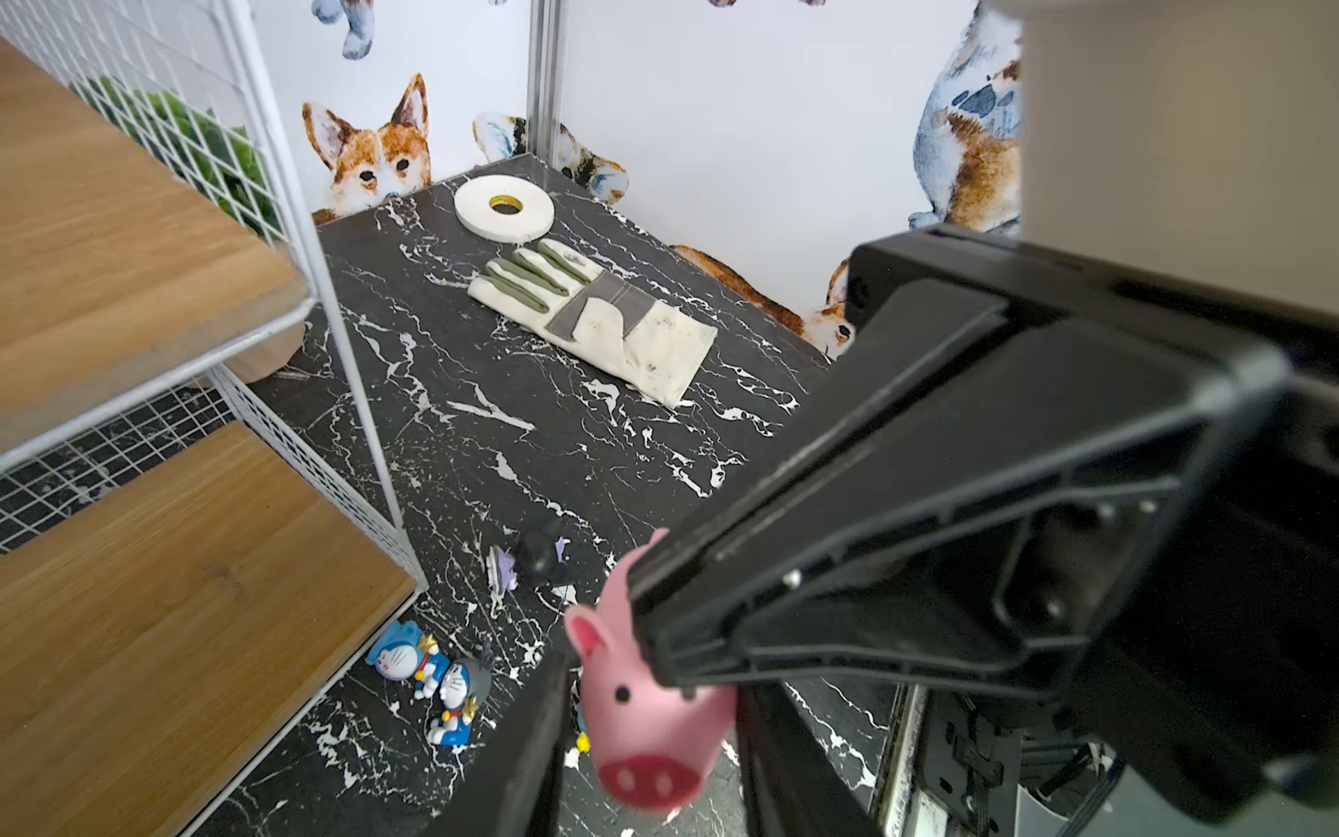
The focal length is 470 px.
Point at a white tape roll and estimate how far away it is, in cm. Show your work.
Pixel: (504, 207)
Edges: (455, 209), (553, 209)
Size in pixels = 553 - 455 = 98 px
True size: about 11.8 cm
Distance from the camera = focal length * true size / size in pixels = 470 * 11.8 / 98 = 56.6 cm
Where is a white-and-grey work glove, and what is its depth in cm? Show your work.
Pixel: (551, 289)
Edges: (495, 259), (696, 370)
Size in pixels = sqrt((696 - 495)^2 + (370 - 259)^2) = 230 px
True size: about 25.4 cm
Distance from the camera = focal length * true size / size in pixels = 470 * 25.4 / 230 = 51.9 cm
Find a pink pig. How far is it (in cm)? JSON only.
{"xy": [657, 736], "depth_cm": 7.4}
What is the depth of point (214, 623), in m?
0.281
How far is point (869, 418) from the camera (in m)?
0.073
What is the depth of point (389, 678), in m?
0.284
